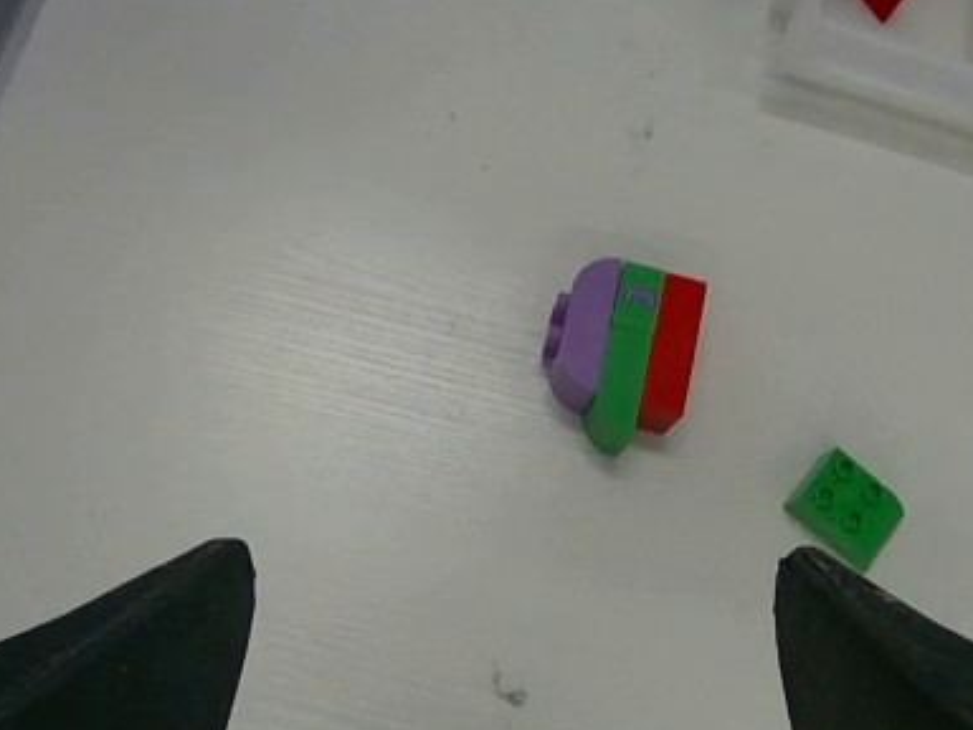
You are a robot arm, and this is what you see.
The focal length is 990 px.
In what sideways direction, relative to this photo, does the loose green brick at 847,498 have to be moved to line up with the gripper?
Left
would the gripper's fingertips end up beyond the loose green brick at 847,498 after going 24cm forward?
Yes
